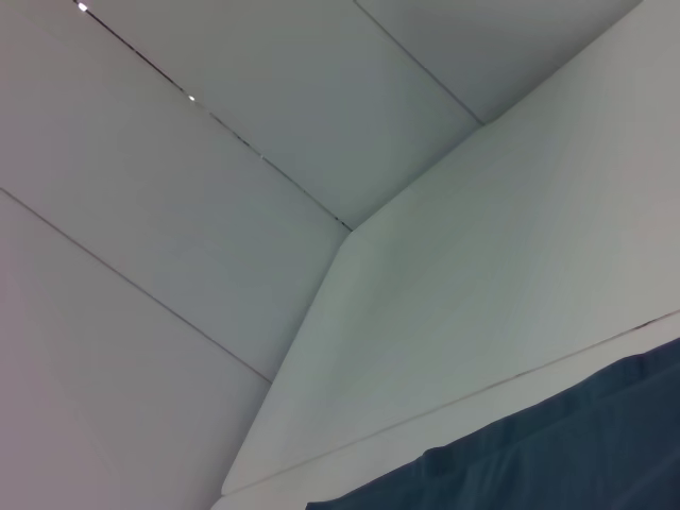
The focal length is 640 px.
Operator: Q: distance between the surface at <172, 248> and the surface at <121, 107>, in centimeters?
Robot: about 27 cm
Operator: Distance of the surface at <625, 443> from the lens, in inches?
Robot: about 15 in
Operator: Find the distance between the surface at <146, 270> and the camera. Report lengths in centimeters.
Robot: about 108 cm
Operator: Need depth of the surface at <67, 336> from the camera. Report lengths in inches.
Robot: about 38 in
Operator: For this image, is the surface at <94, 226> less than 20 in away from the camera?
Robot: no
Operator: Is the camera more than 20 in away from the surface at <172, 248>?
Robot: yes
